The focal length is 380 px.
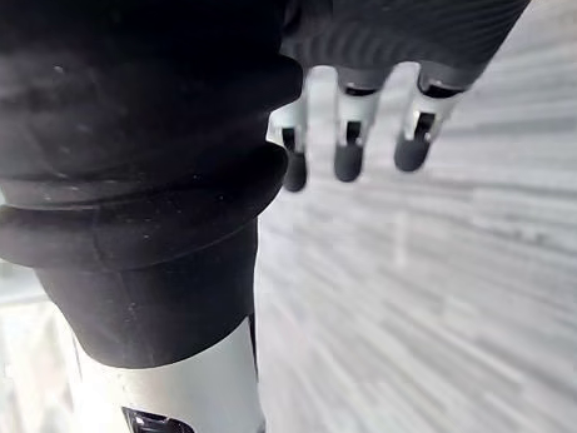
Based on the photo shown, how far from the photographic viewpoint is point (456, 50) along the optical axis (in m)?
0.097

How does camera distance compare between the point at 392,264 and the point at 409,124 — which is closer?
the point at 409,124

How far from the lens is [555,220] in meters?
0.593

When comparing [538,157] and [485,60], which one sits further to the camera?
[538,157]

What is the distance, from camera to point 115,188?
5.2 centimetres

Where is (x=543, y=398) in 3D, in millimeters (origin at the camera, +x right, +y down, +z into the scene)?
(468, 334, 654)

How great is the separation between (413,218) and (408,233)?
4.8cm

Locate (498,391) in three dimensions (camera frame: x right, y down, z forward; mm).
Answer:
(438, 364, 753)

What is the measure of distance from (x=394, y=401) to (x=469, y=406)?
35.3 cm

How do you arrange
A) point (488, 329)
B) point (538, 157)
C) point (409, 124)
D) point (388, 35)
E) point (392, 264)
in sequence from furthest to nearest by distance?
point (392, 264) → point (488, 329) → point (538, 157) → point (409, 124) → point (388, 35)

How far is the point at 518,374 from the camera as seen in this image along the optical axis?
70.1 centimetres

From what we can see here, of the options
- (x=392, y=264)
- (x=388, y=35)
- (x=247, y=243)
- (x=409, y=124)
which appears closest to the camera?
(x=247, y=243)

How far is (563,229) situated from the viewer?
1.903ft

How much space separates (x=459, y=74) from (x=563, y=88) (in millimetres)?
594

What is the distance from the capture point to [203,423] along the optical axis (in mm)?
72

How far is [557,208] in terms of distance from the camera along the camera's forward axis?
585 millimetres

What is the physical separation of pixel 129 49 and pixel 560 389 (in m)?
0.824

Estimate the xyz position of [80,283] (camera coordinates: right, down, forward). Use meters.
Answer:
(-0.030, 0.010, 0.058)

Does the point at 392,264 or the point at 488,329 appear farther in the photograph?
the point at 392,264

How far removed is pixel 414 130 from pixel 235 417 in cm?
13.7

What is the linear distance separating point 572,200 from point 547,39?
0.851 feet

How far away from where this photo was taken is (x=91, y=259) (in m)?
0.053

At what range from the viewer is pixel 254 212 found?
0.064 metres
